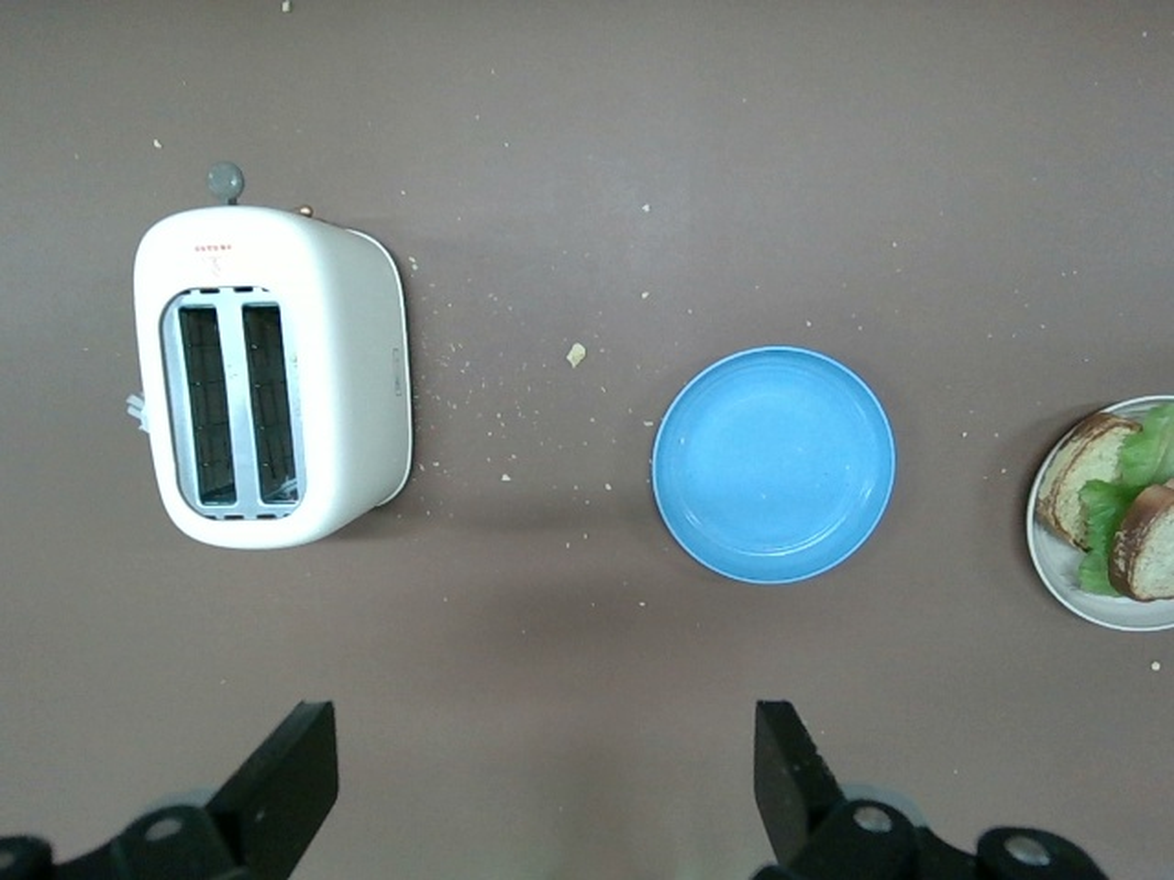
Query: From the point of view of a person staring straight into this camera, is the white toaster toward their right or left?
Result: Right.
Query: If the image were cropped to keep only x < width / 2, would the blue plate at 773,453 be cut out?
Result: Yes.
